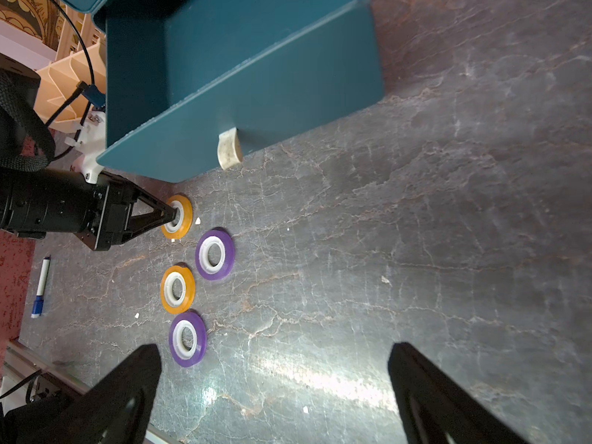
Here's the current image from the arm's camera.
How far must the jaws travel forward to reach the level of the purple roll?
A: 61.6cm
B: 32.1cm
C: 118.2cm
D: 16.8cm
D: 16.8cm
Which way should the end effector shift to line up with the purple roll, left or right?
A: right
B: left
B: left
